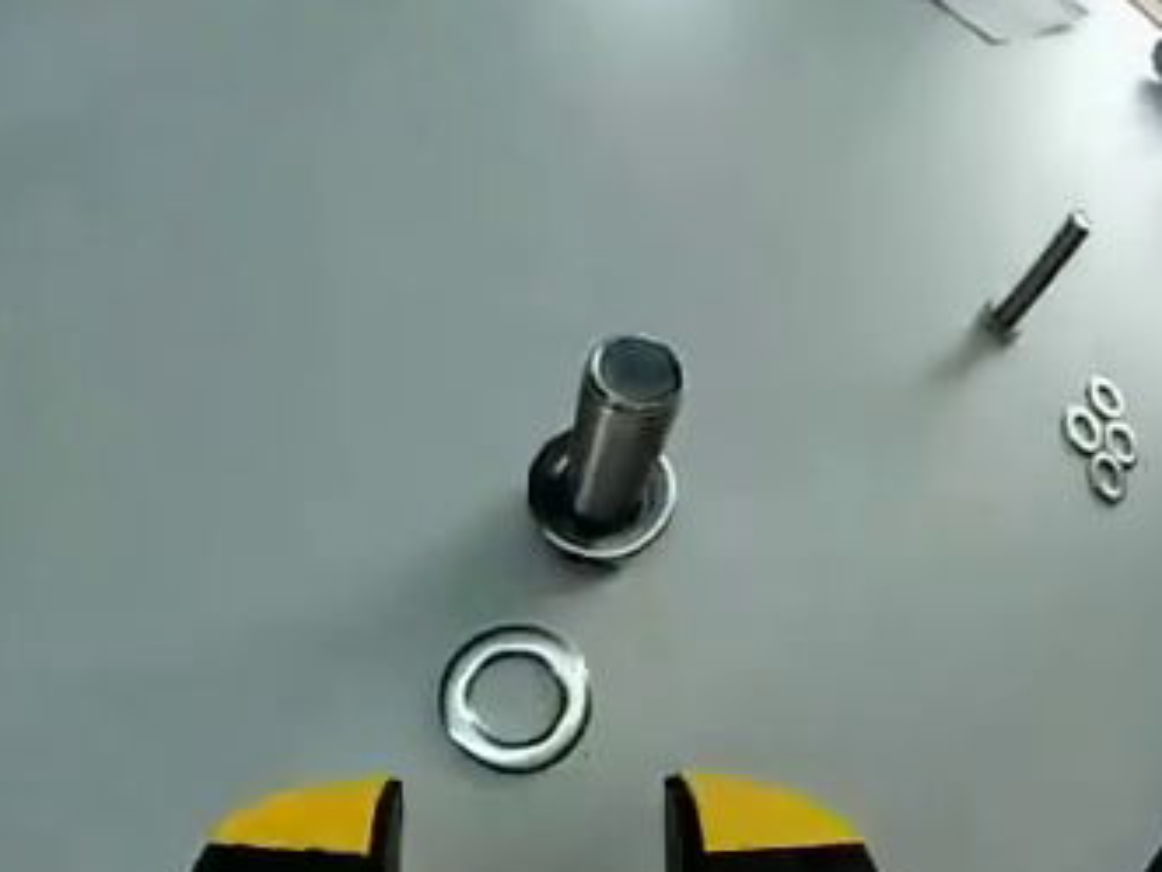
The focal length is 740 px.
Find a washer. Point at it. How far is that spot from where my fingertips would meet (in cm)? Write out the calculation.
Where the fingertips would meet: at (507, 738), depth: about 12.4 cm
Washer: at (537, 646), depth: about 17.8 cm
Ahead = object depth - fingertip depth = 17.8 - 12.4 = 5.4 cm
Right of the fingertips: about 0.6 cm
Down from the fingertips: about -0.3 cm
Straight-line distance = sqrt(ahead^2 + right^2 + down^2) = sqrt(5.4^2 + 0.6^2 + (-0.3)^2) = 5.4 cm
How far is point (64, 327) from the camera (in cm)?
21.9
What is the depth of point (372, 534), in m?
0.19
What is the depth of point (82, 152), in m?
0.27
